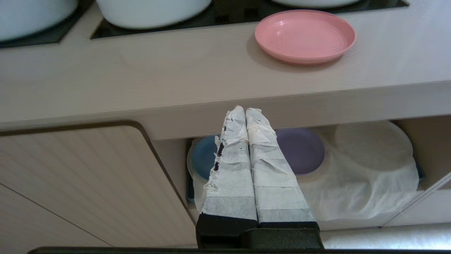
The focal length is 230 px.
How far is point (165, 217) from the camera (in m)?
0.78
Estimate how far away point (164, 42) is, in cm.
54.2
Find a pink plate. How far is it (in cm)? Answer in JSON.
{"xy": [304, 36], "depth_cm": 50.5}
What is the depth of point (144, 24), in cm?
57.0
